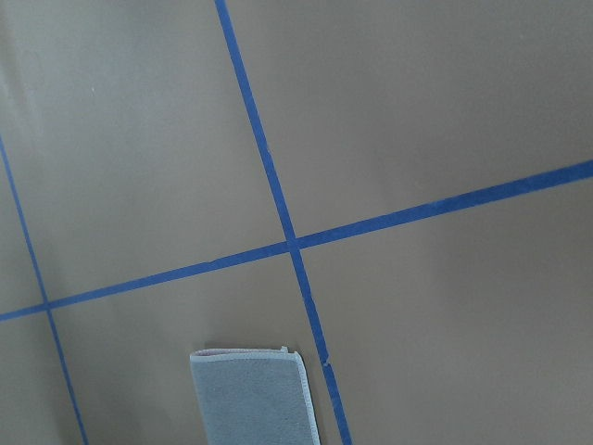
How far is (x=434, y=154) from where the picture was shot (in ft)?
0.989

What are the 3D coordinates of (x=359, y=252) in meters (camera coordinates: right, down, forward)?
(0.051, 0.024, 0.337)

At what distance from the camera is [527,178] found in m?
0.275

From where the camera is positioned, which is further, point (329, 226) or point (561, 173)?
point (329, 226)

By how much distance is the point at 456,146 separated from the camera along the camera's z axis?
29.4 centimetres

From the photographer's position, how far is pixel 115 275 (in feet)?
1.598

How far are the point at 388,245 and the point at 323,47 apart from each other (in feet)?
0.523

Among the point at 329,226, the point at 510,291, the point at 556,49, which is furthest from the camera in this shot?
the point at 329,226

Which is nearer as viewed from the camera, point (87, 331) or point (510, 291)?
point (510, 291)

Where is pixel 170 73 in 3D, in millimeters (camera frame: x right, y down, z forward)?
(-118, -141, 407)

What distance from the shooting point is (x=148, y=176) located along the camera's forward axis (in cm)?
44.1

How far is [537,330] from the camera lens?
0.285 metres

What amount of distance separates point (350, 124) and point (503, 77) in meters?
0.107

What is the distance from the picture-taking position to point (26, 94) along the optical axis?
52.3 centimetres

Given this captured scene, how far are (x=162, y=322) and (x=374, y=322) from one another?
239 mm

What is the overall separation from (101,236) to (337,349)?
302mm

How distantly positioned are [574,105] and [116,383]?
0.529 metres

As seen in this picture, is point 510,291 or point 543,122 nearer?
point 543,122

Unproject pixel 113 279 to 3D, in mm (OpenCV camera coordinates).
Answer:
(-207, 66, 490)

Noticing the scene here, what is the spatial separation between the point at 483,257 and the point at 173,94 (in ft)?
1.009

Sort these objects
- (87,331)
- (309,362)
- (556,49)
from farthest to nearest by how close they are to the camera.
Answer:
(87,331), (309,362), (556,49)

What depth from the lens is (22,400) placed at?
0.625 metres

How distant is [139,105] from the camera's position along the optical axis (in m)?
0.434
